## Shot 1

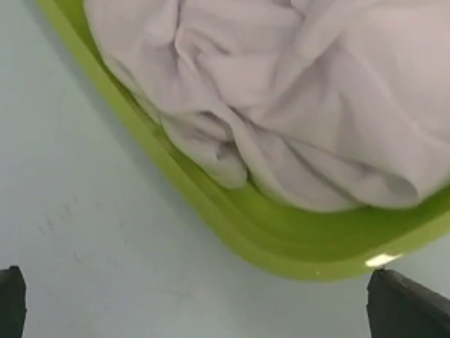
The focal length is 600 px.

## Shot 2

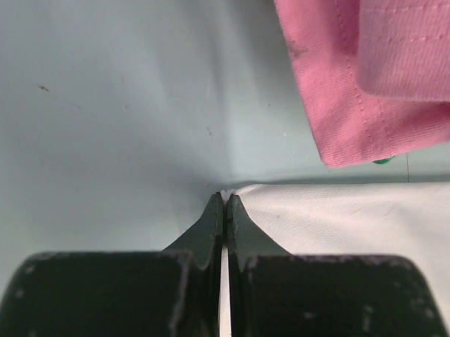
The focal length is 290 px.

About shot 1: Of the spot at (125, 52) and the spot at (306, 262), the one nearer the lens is the spot at (306, 262).
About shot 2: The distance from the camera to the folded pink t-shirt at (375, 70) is 0.07 m.
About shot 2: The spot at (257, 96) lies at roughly 0.14 m from the camera.
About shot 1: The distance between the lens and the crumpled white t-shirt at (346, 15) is 0.30 m.
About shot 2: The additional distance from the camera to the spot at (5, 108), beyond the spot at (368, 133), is 0.03 m.
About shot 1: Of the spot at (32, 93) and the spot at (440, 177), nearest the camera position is the spot at (440, 177).
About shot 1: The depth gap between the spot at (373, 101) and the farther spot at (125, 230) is 0.06 m.
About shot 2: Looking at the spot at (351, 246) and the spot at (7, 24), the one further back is the spot at (351, 246).
